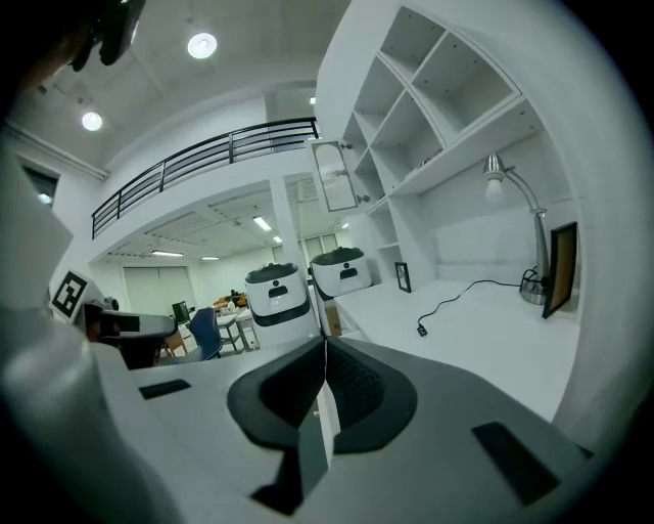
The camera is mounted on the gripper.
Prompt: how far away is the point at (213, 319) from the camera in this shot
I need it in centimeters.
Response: 125.3 centimeters.

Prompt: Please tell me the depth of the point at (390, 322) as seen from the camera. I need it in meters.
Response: 0.474 meters.

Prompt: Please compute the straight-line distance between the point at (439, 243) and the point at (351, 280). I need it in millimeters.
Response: 797 millimeters.

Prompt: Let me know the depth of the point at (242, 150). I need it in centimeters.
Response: 219.6 centimeters.

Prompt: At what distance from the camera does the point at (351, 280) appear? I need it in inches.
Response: 53.8 inches.

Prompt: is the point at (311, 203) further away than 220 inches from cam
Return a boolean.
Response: False

